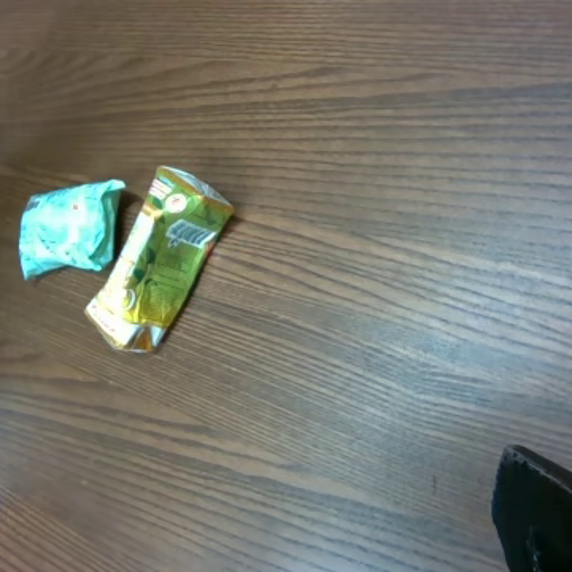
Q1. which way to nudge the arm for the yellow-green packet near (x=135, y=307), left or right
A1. My answer: left.

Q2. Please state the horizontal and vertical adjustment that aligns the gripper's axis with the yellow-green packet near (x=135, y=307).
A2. It's 77 millimetres left and 97 millimetres down.

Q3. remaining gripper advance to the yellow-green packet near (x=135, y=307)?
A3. Roughly 256 millimetres ahead of the tips.

